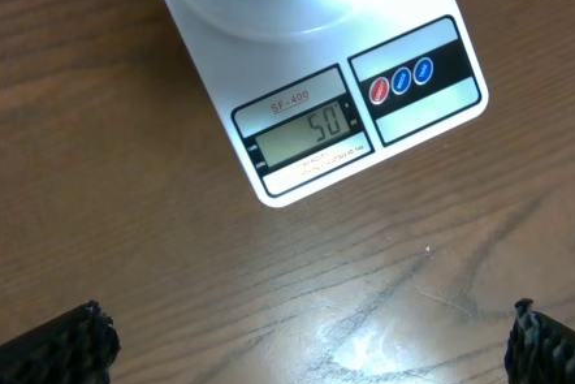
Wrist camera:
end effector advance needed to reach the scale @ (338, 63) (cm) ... 17.4
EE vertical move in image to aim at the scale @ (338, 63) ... up
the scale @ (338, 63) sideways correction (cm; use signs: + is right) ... 1.4
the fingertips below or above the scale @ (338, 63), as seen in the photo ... below
